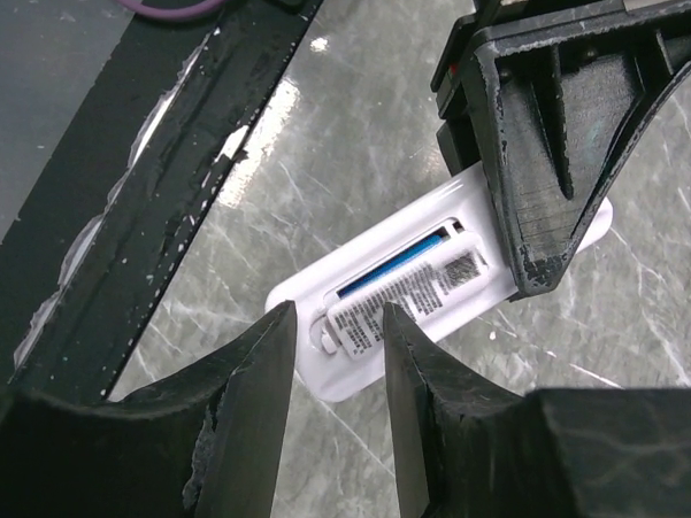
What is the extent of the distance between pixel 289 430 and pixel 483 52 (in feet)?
1.003

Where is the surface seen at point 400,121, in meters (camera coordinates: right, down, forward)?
(0.047, -0.117, 0.382)

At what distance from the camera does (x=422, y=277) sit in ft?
0.515

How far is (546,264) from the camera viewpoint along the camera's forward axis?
0.152 metres

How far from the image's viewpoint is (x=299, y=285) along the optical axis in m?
0.161

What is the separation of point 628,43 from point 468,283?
0.317 feet

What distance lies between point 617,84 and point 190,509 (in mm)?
175

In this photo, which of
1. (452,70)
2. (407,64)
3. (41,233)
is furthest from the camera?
(407,64)

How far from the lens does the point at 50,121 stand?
1.123 ft

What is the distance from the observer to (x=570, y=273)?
39.4cm

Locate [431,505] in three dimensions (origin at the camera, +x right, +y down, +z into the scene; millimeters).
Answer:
(13, 37, 66)

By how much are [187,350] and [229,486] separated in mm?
292

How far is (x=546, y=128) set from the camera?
0.497ft

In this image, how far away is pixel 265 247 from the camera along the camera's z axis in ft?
1.185

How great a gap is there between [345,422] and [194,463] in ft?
1.042

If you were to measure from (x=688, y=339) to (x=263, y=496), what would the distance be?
450 mm

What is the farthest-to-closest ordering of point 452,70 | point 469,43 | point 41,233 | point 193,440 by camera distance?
point 41,233
point 452,70
point 469,43
point 193,440

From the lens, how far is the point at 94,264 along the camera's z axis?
34.2cm

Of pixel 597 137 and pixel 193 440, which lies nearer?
pixel 193 440

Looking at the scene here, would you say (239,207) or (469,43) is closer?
(469,43)

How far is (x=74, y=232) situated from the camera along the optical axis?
0.339 m

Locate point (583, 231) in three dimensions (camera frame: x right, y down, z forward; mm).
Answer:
(81, -9, 152)

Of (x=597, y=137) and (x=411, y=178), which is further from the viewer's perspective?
(x=411, y=178)
